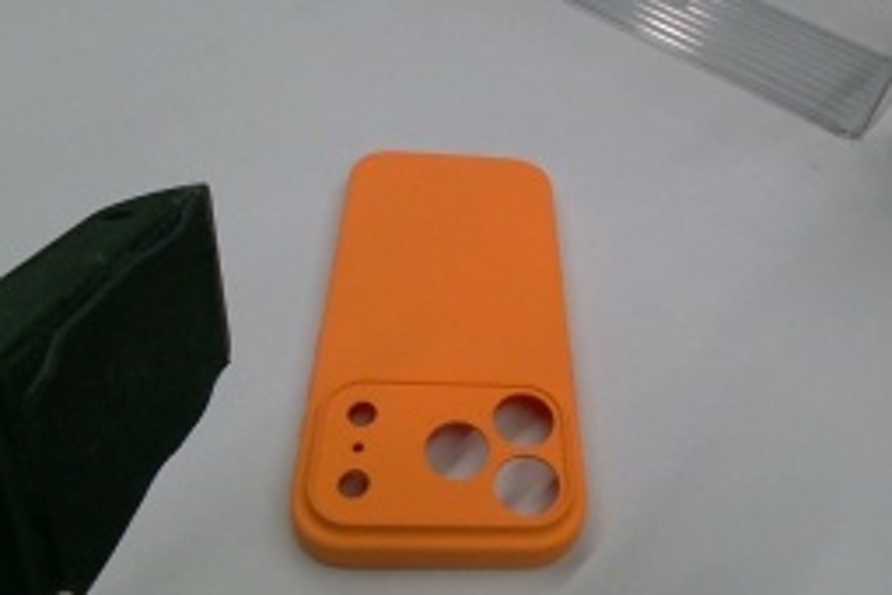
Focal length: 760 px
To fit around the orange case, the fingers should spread 0.073 m.
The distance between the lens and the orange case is 0.192 m.
